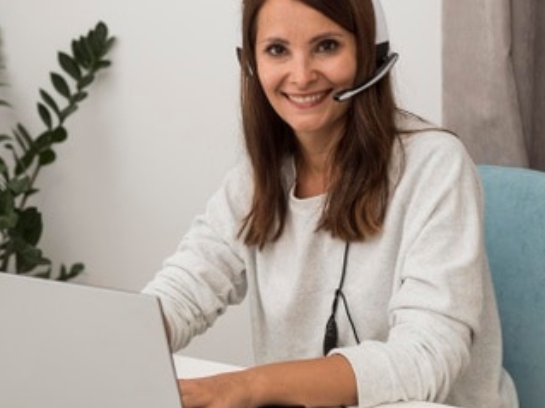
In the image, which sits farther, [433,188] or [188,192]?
[188,192]

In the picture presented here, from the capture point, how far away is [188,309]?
152 cm

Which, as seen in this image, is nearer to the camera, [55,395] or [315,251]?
[55,395]

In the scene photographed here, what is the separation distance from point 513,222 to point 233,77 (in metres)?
1.00

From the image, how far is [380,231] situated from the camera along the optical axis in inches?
57.1

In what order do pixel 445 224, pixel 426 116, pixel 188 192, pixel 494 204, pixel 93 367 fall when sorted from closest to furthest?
pixel 93 367, pixel 445 224, pixel 494 204, pixel 426 116, pixel 188 192

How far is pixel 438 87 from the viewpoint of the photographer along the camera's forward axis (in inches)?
84.3

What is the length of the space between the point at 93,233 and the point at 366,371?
67.7 inches

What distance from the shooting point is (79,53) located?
2600 mm

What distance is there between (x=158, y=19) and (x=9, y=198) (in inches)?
23.5

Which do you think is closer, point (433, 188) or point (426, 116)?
point (433, 188)

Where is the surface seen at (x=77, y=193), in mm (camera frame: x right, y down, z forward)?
(-558, -30, 2821)

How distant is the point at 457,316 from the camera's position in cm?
132

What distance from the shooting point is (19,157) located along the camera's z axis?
114 inches

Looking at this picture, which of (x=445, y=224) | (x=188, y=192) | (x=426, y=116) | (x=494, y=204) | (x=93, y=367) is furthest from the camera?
(x=188, y=192)

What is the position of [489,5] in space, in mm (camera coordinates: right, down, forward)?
(401, -366, 1808)

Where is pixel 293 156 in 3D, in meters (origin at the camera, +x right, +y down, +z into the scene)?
(0.03, -0.08, 1.60)

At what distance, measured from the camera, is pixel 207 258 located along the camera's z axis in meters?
1.59

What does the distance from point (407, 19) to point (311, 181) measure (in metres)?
0.73

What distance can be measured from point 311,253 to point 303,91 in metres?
0.25

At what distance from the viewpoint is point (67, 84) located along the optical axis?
8.79 ft

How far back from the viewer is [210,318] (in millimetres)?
1566

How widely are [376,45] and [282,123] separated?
21 cm
